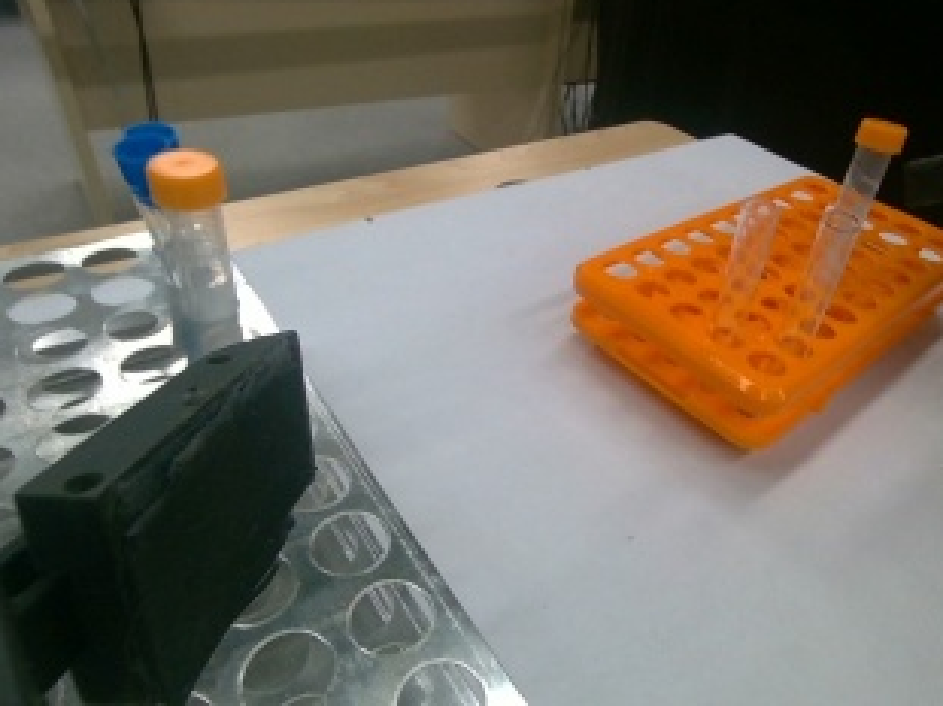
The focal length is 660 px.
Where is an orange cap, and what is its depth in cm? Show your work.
Location: (183, 171)
Opposite edges: (186, 149), (186, 210)
Apparent size = 210 - 149 = 61 px
True size ≈ 1.9 cm
Depth = focal length · true size / apparent size = 660 · 1.9 / 61 = 20.6 cm
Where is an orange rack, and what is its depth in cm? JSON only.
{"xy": [750, 380], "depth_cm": 27.9}
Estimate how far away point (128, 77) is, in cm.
128.8
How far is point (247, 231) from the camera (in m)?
0.452
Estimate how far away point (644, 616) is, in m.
0.239
